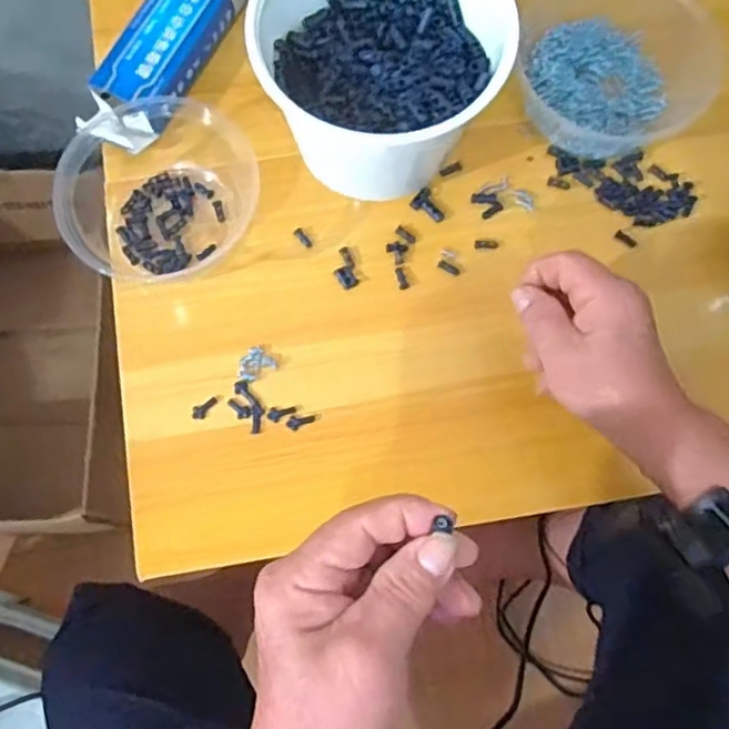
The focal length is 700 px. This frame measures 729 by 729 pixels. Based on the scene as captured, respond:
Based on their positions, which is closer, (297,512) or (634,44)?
(297,512)

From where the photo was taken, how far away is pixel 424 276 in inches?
20.29

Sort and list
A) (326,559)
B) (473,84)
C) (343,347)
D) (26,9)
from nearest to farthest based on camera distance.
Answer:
1. (326,559)
2. (473,84)
3. (343,347)
4. (26,9)

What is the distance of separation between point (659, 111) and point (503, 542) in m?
0.517

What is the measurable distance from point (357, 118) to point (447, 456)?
0.768ft

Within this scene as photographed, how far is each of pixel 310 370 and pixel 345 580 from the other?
230mm

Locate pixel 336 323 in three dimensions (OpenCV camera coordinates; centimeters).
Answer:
(-2.1, -2.9, 50.8)

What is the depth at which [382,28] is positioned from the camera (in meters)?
0.503

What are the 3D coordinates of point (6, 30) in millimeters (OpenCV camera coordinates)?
(-387, -358, 746)

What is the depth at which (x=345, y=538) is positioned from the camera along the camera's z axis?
0.279m

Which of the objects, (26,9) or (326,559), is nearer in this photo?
(326,559)

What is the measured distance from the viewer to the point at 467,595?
0.984 ft

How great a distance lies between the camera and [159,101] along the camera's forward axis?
1.703 feet

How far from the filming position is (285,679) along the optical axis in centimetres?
26.3

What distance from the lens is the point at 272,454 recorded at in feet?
1.592

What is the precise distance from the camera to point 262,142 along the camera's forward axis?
0.537 meters

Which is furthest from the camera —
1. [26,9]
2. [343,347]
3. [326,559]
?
[26,9]

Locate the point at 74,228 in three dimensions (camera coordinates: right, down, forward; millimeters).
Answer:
(-195, -91, 465)

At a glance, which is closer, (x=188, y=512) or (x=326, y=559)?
(x=326, y=559)

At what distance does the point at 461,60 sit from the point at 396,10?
2.59 inches

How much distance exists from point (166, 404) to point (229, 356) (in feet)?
0.180

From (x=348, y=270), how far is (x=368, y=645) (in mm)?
306

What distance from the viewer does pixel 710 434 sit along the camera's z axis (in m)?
0.382
